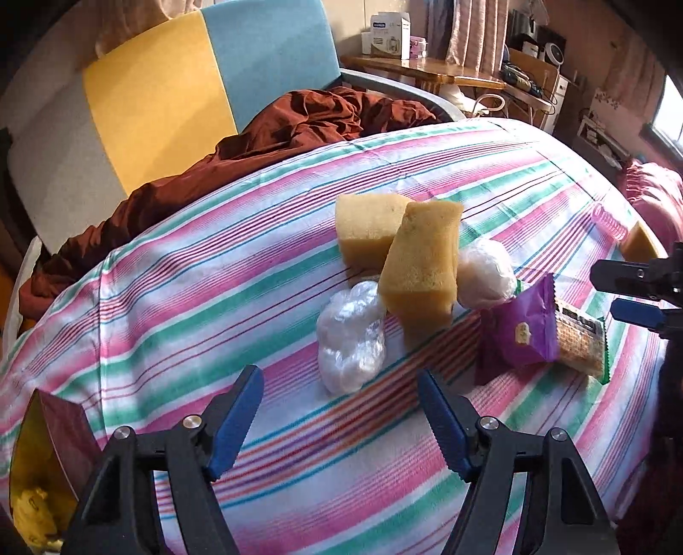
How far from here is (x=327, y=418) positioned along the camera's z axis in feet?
0.46

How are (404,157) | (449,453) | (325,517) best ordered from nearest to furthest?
(449,453), (325,517), (404,157)

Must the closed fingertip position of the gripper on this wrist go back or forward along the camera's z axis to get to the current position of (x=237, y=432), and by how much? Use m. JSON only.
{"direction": "back", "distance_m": 0.054}

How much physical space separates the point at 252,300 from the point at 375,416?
0.381 ft

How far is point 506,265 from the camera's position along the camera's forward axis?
0.13m

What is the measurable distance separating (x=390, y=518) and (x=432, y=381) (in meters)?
0.09

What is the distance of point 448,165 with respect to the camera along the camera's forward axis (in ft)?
0.90

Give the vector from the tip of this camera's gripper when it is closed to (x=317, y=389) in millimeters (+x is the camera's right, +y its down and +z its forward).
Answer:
(-13, 20, 20)

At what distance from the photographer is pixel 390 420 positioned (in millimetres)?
139

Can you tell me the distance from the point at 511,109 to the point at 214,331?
210.0 centimetres

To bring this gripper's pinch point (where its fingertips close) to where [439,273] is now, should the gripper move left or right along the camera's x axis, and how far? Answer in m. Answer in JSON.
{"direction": "right", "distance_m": 0.046}

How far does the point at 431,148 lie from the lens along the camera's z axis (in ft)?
0.97

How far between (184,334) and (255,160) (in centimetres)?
22.9

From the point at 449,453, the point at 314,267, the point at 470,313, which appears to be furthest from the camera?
the point at 314,267

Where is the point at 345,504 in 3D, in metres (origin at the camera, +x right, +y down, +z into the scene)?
(0.004, 0.114, 0.112)

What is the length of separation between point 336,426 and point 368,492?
1.75 inches

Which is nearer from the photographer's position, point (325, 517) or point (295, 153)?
point (325, 517)

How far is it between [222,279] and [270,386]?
9.6 cm

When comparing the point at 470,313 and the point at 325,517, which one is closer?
the point at 325,517

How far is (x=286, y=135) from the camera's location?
36.2 cm

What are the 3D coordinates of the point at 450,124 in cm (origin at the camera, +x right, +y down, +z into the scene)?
(19.4, -30.6, 35.6)

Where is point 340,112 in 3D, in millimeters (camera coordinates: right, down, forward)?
(1, -373, 429)

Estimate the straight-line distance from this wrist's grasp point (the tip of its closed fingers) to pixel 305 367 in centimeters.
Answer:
3.5

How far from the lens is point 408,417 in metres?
0.14

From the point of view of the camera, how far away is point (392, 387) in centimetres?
14.9

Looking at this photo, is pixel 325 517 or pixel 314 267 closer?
pixel 325 517

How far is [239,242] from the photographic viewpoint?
0.21m
